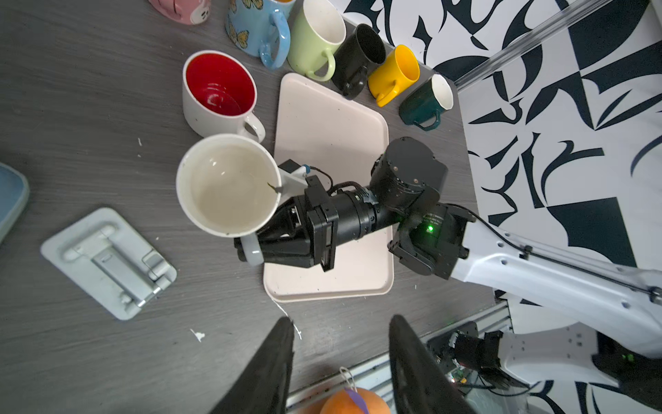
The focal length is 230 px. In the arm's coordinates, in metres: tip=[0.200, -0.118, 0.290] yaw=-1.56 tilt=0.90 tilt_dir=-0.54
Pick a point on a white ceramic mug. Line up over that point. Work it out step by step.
White ceramic mug: pixel (219, 91)
Where the gripper would land: (225, 286)
Gap right in the picture ≈ -0.041 m
Gap up in the picture ≈ 0.266 m
Picture right, in the arm's axes = (cos(yaw), sin(yaw)) = (cos(-1.56), sin(-1.56)) = (0.011, -1.000)
Picture up, in the arm's axes = (-sin(yaw), cos(yaw)) = (1.000, 0.011)
Move = gap right * picture right + gap up * picture up = -0.041 * (0.011, -1.000) + 0.266 * (1.000, 0.011) = (0.266, 0.044) m
Target = tip + move = (0.200, -0.118) + (0.266, 0.044) = (0.466, -0.074) m
Distance to move = sqrt(0.266^2 + 0.044^2) = 0.270 m
Lined up to begin with (within 0.02 m)? 0.270 >= 0.02, so no
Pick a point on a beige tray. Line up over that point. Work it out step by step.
Beige tray: pixel (332, 134)
Where the gripper would land: (225, 286)
Gap right in the picture ≈ 0.170 m
Gap up in the picture ≈ 0.268 m
Picture right, in the arm's axes = (cos(yaw), sin(yaw)) = (cos(-1.56), sin(-1.56)) = (0.011, -1.000)
Picture up, in the arm's axes = (-sin(yaw), cos(yaw)) = (1.000, 0.011)
Move = gap right * picture right + gap up * picture up = 0.170 * (0.011, -1.000) + 0.268 * (1.000, 0.011) = (0.270, -0.167) m
Target = tip + move = (0.200, -0.118) + (0.270, -0.167) = (0.470, -0.285) m
Distance to move = sqrt(0.270^2 + (-0.167)^2) = 0.317 m
Lined up to begin with (within 0.02 m)? 0.317 >= 0.02, so no
